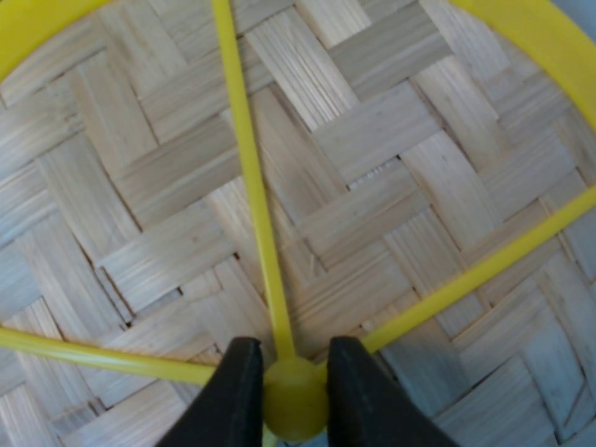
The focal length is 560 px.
Could you work out the distance between the spot at (156, 237) and the spot at (545, 143), in centimetres? Format: JSON
=> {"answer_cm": 10.4}
Find the depth of the spot at (70, 339). Answer in centimetres. Format: JSON
=> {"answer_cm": 13.3}
how far away is the spot at (545, 143) from the camera in this shot
Answer in centimetres. Format: JSON
=> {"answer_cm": 15.3}
What's the 3D distance the spot at (398, 297) to the spot at (139, 248), in centimetres? Format: JSON
=> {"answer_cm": 6.4}
Quick check: how far is the spot at (273, 337) from the spot at (404, 90), in centimetres? Format: JSON
=> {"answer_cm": 7.1}
Please report the distance between the lens and the spot at (139, 248). Answer in centimetres. Format: JSON
=> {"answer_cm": 13.7}
How far away does the spot at (404, 90) sit from the point where this was shot, in centimetres? Format: JSON
=> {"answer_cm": 14.7}
